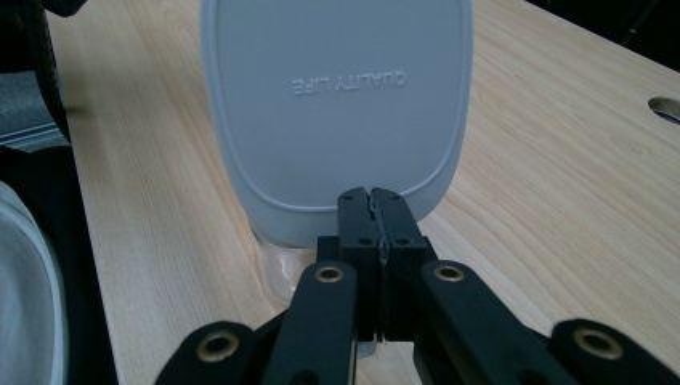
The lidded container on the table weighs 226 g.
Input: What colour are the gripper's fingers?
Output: Black
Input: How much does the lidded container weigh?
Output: 226 g
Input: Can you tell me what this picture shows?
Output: A robot gripper is in front of a clear container with a lid embossed with lettering, on a light wood-grain table.
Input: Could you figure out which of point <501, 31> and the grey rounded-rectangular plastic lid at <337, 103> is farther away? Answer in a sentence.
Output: Between point <501, 31> and the grey rounded-rectangular plastic lid at <337, 103>, the object deeper in the scene is point <501, 31>.
